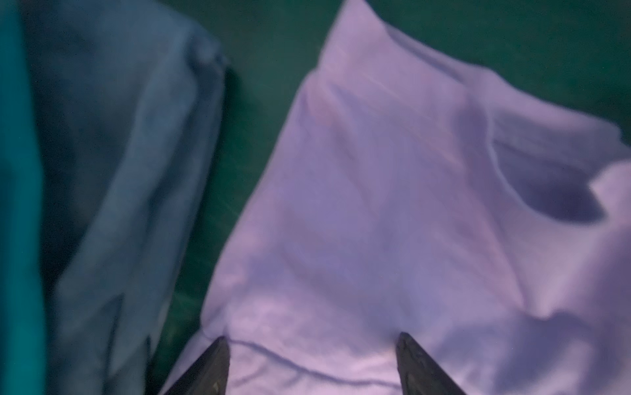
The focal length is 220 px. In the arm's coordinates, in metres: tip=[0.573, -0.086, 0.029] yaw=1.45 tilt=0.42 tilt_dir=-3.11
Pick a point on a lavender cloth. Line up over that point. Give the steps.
Lavender cloth: pixel (437, 216)
Where the gripper would land: (312, 314)
Offset right in the image ≈ 0.055 m
Offset up in the image ≈ 0.045 m
Image right, in the arm's axes = (cos(yaw), sin(yaw)) = (cos(1.45), sin(1.45)) = (0.121, 0.993)
Image up, in the arm's axes = (-sin(yaw), cos(yaw)) = (-0.993, 0.121)
Move = offset right × image right + offset up × image up = 0.055 × (0.121, 0.993) + 0.045 × (-0.993, 0.121) = (-0.038, 0.060) m
Goal = tip + move = (0.573, -0.086) + (-0.038, 0.060) = (0.535, -0.026) m
Distance to move = √((-0.038)² + 0.060²) = 0.071 m
Lined up before moving (within 0.02 m)? 0.071 ≥ 0.02, so no
